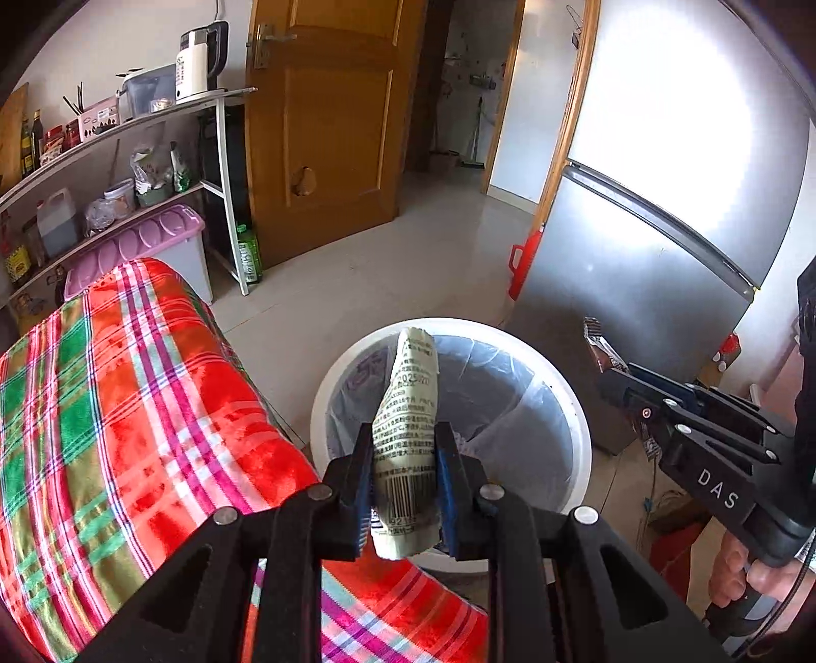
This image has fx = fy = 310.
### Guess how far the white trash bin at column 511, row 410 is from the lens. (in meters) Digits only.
0.333

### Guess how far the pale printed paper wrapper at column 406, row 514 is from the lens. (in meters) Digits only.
0.092

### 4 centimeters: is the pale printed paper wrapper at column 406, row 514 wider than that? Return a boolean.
False

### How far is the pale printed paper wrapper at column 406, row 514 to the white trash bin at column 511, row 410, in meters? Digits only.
0.270

